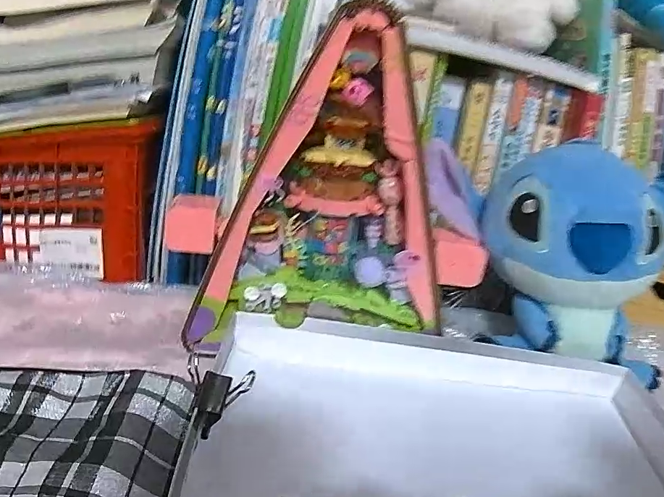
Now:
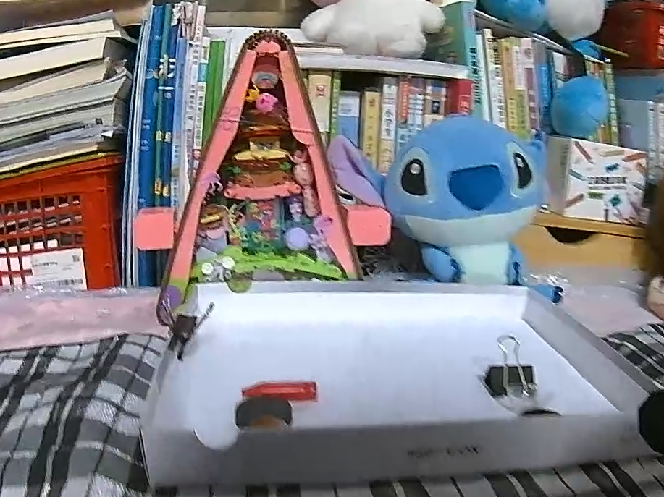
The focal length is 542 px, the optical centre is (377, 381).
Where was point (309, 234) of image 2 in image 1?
[386, 267]
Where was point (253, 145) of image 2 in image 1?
[329, 141]
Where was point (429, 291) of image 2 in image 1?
[515, 358]
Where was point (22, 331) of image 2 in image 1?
[18, 333]
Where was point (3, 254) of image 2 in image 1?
[8, 223]
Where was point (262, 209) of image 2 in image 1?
[331, 228]
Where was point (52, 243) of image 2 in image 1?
[66, 218]
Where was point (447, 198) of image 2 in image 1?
[562, 252]
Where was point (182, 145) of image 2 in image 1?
[239, 117]
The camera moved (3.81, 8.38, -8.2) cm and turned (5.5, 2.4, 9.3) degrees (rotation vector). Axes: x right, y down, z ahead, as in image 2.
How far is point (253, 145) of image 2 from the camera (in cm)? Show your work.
Match in image 1: (329, 141)
Lens distortion: too large to triangulate
Depth ≈ 41.7 cm
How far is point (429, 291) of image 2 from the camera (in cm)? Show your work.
Match in image 1: (515, 358)
Lens distortion: small
Corrected for the turn = (515, 358) rotated by (-5.5, -2.4, -9.3) degrees = (490, 390)
Disparity in y = 390 - 291 = 99 px
Pixels from centre = 390 - 381 = 9 px
Depth = (focal length * move down - pixels from centre * move ahead) / disparity = (542 * 8.38 - 9 * (-8.2)) / 99 = (4541.96 - (-73.8)) / 99 = 4615.76 / 99 = 46.6 cm
